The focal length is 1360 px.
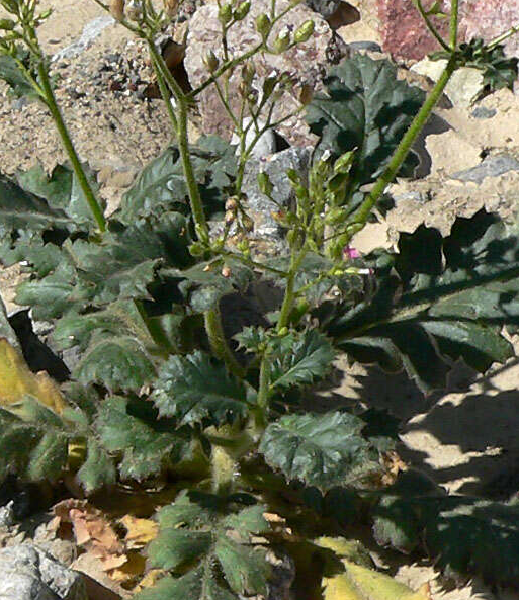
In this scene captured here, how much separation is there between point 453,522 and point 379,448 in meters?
0.34

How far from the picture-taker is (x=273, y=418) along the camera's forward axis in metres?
4.04

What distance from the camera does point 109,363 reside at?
12.6 ft

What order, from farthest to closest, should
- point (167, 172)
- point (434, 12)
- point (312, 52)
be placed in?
point (312, 52), point (167, 172), point (434, 12)

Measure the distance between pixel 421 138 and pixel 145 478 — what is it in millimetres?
2189

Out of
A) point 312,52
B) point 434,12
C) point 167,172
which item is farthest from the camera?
point 312,52

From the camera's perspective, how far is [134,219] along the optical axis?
4.04 metres

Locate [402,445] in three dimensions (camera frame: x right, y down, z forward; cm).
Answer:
(47, 48, 456)

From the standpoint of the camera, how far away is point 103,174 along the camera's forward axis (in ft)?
18.6

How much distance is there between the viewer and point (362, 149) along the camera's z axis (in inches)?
171

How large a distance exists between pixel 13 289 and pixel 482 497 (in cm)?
206

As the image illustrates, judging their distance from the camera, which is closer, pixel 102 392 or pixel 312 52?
pixel 102 392

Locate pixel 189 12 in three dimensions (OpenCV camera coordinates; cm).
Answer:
(-34, -139, 652)

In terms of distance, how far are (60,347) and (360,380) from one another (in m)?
1.21

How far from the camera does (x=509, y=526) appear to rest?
3875 millimetres

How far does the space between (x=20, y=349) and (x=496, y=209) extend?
1.99m

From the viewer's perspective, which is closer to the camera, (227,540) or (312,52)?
(227,540)

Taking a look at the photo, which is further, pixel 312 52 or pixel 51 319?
pixel 312 52

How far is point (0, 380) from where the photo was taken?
4.39 metres

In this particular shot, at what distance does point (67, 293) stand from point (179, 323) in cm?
35

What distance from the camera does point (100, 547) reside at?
13.3 ft

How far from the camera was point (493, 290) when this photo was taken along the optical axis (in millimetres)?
4112

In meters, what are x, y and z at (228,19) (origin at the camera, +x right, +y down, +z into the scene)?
(-0.08, -0.69, 3.29)
